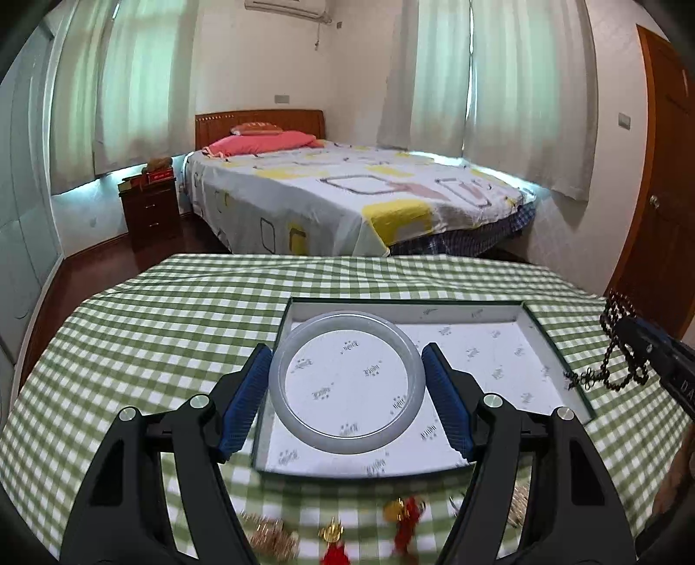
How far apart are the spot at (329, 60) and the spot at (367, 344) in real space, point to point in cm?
303.9
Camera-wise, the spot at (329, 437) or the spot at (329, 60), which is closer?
spot at (329, 437)
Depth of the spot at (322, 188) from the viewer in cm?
65.9
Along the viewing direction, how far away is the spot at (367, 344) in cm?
30.4
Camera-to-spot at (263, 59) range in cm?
180.6
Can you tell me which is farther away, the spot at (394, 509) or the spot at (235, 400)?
spot at (394, 509)
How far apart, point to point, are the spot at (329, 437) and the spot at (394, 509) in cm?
12.3
